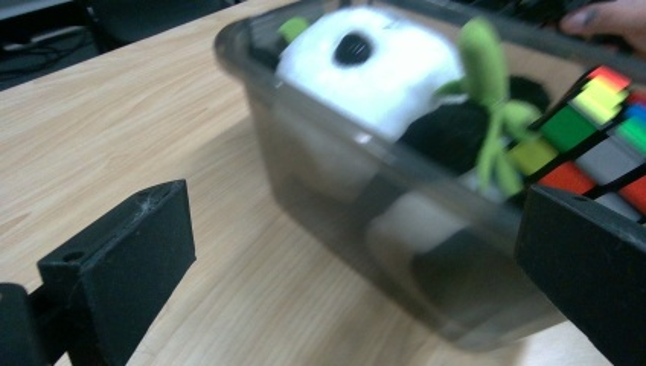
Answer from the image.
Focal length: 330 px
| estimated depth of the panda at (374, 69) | 167 millimetres. |
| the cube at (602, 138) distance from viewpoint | 129 millimetres. |
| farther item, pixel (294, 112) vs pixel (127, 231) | Pixel (294, 112). |
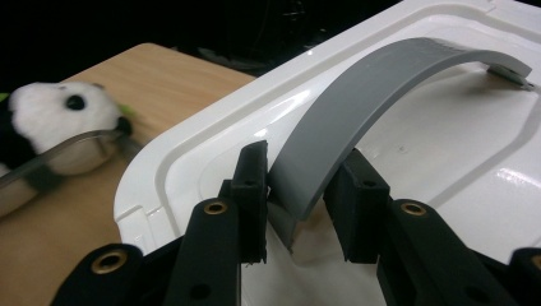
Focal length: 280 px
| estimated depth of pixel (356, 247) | 77 millimetres. |
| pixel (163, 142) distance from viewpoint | 134 millimetres. |
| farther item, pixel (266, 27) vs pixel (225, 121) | Pixel (266, 27). |
